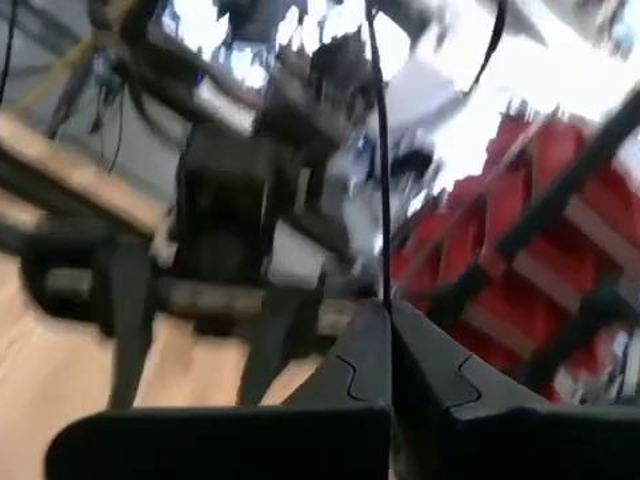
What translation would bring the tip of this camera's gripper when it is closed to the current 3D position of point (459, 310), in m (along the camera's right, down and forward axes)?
(0.211, 0.095, 0.585)

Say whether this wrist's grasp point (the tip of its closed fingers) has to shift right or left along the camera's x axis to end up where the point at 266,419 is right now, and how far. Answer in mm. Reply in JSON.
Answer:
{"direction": "left", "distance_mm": 22}

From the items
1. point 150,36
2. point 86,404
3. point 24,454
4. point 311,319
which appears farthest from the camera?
point 150,36

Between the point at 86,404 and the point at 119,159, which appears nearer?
the point at 86,404

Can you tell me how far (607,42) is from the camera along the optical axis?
299.8 centimetres

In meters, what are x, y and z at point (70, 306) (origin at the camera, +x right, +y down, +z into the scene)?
(-0.133, 0.035, 0.239)

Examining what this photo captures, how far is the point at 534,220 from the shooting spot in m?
0.626

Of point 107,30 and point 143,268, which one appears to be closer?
point 143,268

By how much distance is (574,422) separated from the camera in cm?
3.3

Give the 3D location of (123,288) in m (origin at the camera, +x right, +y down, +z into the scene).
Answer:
(-0.092, 0.023, 0.208)

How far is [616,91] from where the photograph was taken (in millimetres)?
3056

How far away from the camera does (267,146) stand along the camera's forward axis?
9.30 inches

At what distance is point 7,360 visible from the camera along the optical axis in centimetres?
41.8

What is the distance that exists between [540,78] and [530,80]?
0.078 meters

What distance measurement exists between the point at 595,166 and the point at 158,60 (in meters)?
0.815

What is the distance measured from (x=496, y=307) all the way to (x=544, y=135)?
0.903 meters

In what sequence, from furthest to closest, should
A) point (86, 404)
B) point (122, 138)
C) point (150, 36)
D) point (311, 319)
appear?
point (122, 138) > point (150, 36) > point (86, 404) > point (311, 319)

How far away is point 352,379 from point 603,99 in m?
3.858

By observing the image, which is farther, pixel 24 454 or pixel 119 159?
pixel 119 159

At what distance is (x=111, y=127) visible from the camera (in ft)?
8.158

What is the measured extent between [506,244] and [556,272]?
1.680 m

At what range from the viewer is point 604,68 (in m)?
3.059

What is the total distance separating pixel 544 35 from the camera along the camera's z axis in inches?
122.86

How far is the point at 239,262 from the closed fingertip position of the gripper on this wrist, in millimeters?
143

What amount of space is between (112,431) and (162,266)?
20.9 cm

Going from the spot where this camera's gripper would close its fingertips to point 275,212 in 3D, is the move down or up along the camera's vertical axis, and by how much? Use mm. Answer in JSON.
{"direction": "up", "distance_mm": 35}

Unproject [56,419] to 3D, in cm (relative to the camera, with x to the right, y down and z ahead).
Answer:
(-23.7, 16.2, 40.2)
